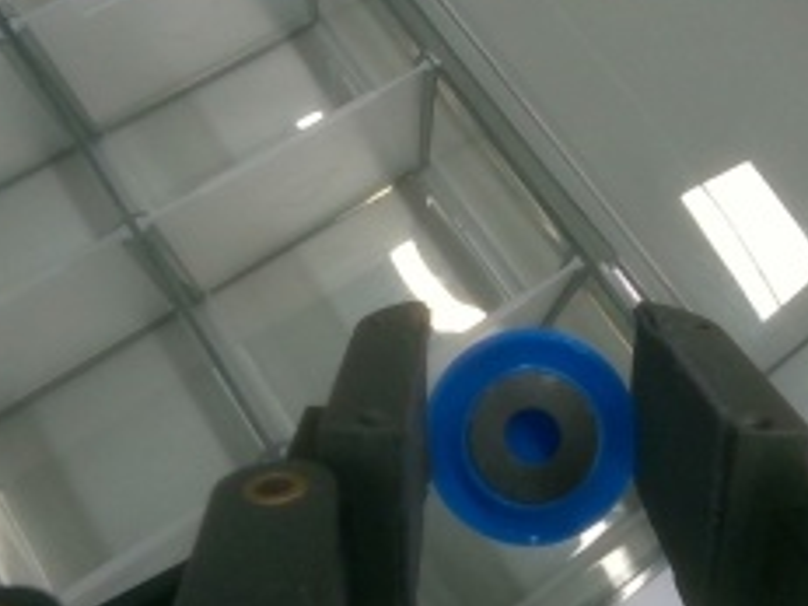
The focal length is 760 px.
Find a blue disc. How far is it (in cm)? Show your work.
Pixel: (540, 355)
Edge pixels: (529, 331), (529, 544)
Span in the image = 544 - 331 = 213 px
True span ≈ 2.5 cm
Depth = focal length · true span / span in the image = 760 · 2.5 / 213 = 8.9 cm
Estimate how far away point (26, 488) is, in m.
0.156
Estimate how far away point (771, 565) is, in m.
0.070
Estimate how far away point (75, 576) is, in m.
0.152
